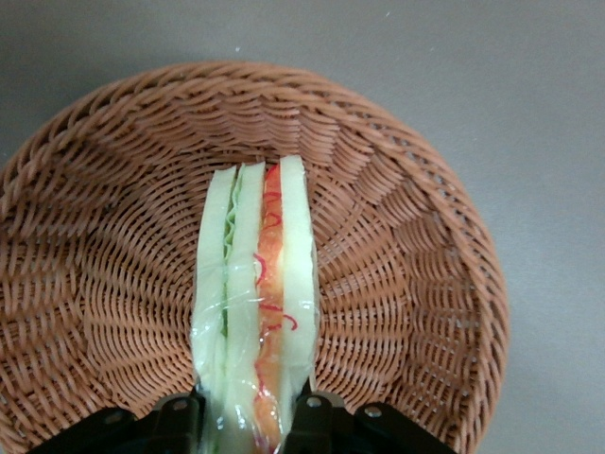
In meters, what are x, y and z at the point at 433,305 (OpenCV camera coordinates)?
(0.075, 0.043, 0.214)

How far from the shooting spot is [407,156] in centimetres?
17.3

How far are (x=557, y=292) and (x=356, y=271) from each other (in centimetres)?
13.7

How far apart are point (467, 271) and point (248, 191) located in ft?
0.378

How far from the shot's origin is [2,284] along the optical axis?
199mm

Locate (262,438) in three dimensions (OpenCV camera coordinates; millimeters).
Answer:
(-14, 69, 122)

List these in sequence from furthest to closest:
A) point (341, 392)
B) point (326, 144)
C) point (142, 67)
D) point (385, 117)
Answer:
point (341, 392) → point (142, 67) → point (326, 144) → point (385, 117)

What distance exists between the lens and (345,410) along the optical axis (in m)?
0.116

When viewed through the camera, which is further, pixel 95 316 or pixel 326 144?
pixel 95 316

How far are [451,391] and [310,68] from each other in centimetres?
20.4

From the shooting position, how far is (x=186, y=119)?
191 millimetres

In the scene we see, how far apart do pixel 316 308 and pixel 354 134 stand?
86 mm

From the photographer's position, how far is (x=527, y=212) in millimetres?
231

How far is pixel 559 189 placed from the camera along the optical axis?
229 millimetres

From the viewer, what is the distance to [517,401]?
0.834 ft

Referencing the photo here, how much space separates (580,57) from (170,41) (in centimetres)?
24.3

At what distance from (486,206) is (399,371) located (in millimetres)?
120

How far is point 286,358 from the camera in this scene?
0.133 m

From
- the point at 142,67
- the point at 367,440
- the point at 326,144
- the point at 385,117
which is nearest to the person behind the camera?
the point at 367,440

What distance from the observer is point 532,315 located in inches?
9.57

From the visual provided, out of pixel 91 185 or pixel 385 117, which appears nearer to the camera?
pixel 385 117

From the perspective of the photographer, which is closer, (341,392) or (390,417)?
(390,417)

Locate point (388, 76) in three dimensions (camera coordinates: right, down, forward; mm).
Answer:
(50, -93, 219)
